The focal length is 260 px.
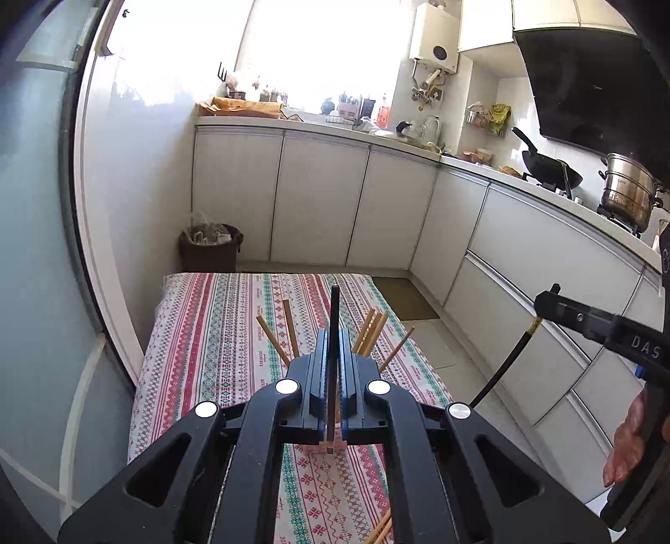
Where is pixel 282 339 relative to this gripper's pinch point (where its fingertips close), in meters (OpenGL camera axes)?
(-0.112, -0.105, -0.400)

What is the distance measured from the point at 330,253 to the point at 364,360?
4.091 feet

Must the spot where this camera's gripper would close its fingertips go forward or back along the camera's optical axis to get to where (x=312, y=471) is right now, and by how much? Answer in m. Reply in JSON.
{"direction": "forward", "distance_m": 0.163}

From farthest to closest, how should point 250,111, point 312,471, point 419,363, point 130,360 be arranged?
point 250,111
point 419,363
point 130,360
point 312,471

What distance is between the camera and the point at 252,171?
103.3 centimetres

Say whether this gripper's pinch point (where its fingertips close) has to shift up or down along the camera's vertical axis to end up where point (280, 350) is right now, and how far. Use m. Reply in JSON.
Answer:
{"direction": "down", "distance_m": 0.060}

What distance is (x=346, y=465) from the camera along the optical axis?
12.24 inches

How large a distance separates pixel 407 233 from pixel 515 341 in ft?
2.699

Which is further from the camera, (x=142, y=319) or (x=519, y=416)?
(x=519, y=416)

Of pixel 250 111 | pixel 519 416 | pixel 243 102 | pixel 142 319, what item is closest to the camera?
pixel 142 319

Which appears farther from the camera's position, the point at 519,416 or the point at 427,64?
the point at 427,64

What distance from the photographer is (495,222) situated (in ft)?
2.864

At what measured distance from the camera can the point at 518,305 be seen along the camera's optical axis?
755 mm

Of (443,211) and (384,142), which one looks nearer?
(384,142)

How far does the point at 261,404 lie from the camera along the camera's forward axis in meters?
0.070

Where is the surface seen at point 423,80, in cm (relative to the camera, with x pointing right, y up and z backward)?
(61.4, 135.1, -134.5)

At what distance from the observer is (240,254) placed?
1.219 m

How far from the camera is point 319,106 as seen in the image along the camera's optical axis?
1.454 m

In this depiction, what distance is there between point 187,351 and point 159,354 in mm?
60

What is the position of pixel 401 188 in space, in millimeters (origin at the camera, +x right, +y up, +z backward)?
(338, 434, -1228)

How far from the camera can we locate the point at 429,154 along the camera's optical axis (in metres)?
1.150

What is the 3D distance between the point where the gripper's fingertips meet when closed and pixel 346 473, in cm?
30.9

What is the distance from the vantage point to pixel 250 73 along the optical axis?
4.046 ft

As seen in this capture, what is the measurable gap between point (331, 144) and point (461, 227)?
0.699 meters

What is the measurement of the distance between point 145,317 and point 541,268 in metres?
1.263

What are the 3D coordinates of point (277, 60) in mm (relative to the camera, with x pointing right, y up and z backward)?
(-384, 1440, -1260)

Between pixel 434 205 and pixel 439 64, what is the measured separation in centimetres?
107.7
